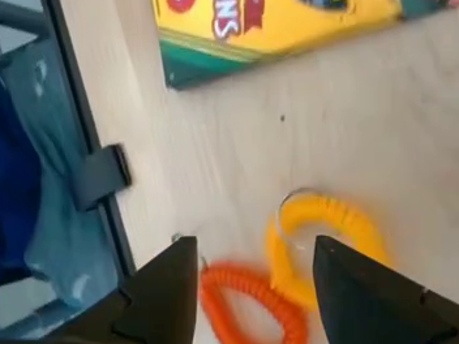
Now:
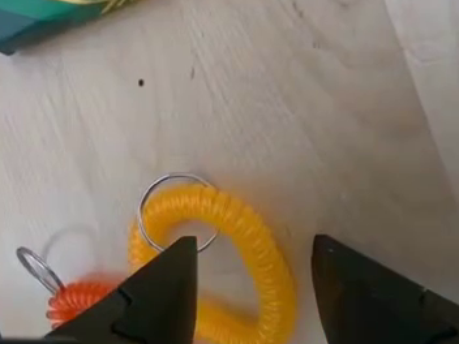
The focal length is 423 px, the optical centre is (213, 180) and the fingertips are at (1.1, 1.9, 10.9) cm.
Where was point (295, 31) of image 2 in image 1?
[408, 90]
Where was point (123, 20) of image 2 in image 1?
[274, 72]
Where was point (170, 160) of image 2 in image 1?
[300, 176]
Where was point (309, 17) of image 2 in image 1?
[420, 81]
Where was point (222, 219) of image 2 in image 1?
[341, 222]
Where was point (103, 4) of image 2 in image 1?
[260, 62]
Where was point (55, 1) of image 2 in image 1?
[225, 59]
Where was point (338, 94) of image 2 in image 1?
[438, 135]
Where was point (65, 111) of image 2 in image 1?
[219, 135]
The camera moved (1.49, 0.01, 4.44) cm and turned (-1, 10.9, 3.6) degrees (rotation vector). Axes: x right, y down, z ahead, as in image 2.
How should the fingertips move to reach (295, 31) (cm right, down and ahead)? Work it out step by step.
Same point in image 1: (408, 90)
Lens distortion: small
Corrected for the turn = (408, 90) rotated by (1, -10.9, -3.6) degrees = (312, 79)
Shift in y = 79 - 31 = 48 px
Pixels from centre = 79 - 180 = -101 px
Depth = (focal length * move down - pixels from centre * move ahead) / shift = (423 * 0.01 - (-101) * 4.44) / 48 = (4.23 - (-448.44)) / 48 = 452.67 / 48 = 9.4 cm
Right of the camera = (x - centre x) * depth / focal length = (295 - 213) * 9.4 / 423 = 1.8 cm
Down from the camera = (y - centre y) * depth / focal length = (31 - 180) * 9.4 / 423 = -3.3 cm
Offset = (right, down, depth) - fingertips = (1.8, -3.3, 9.4) - (1.1, 1.9, 10.9) = (0.7, -5.2, -1.5) cm
Between the fingers? no
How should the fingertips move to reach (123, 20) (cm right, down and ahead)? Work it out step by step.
Same point in image 1: (274, 72)
Lens distortion: small
Corrected for the turn = (274, 72) rotated by (1, -10.9, -3.6) degrees = (186, 64)
Shift in x = 186 - 123 = 63 px
Pixels from centre = 186 - 213 = -27 px
Depth = (focal length * move right - pixels from centre * move ahead) / shift = (423 * 1.49 - (-27) * 4.44) / 63 = (630.27 - (-119.88)) / 63 = 750.15 / 63 = 11.9 cm
Right of the camera = (x - centre x) * depth / focal length = (123 - 213) * 11.9 / 423 = -2.5 cm
Down from the camera = (y - centre y) * depth / focal length = (20 - 180) * 11.9 / 423 = -4.5 cm
Offset = (right, down, depth) - fingertips = (-2.5, -4.5, 11.9) - (1.1, 1.9, 10.9) = (-3.6, -6.4, 1.0) cm
Between the fingers? no
